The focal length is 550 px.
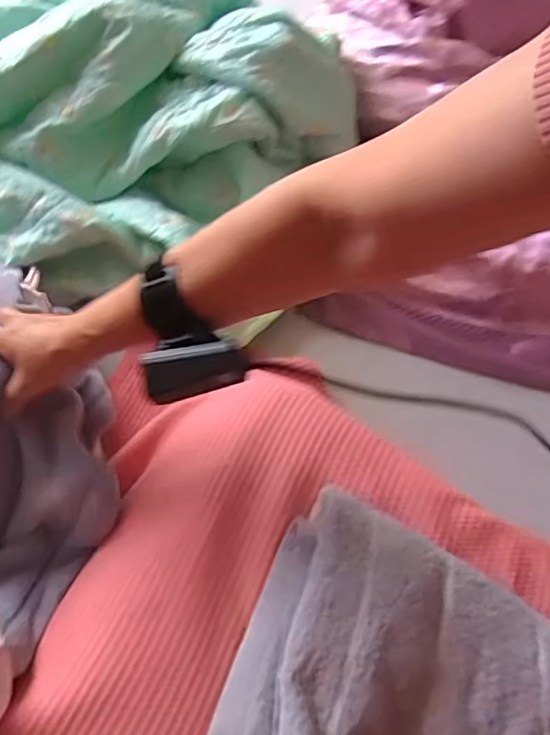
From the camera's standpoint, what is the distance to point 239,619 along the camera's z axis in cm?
43.1

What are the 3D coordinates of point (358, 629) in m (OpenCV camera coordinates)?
(0.040, 0.145, 0.395)

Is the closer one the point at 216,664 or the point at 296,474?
the point at 216,664

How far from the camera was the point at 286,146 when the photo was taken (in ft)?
2.043

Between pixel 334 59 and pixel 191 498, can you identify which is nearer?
pixel 191 498

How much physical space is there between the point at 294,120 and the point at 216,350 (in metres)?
0.349

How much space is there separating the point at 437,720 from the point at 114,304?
0.309 metres

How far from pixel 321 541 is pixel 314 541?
0.42 inches

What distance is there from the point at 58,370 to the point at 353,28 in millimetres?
657

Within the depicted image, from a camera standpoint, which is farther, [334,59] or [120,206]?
[334,59]

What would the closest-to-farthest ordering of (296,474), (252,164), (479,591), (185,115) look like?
(479,591) → (296,474) → (185,115) → (252,164)

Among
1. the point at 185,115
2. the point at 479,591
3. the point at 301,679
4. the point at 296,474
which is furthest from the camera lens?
the point at 185,115

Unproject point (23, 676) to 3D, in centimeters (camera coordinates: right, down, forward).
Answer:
(-17.3, 19.9, 39.7)

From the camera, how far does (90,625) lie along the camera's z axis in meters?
0.410

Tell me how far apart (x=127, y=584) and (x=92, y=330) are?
0.180 m

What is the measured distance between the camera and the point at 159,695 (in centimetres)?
39.9

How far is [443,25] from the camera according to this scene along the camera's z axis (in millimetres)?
790

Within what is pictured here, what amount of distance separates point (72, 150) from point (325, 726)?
0.565m

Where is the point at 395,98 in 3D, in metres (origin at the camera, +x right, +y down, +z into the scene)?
(0.151, -0.349, 0.695)

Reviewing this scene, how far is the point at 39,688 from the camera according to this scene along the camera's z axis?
1.277 feet

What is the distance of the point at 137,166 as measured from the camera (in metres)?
0.577

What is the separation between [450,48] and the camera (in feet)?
2.309

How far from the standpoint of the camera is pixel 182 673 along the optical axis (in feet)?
1.341
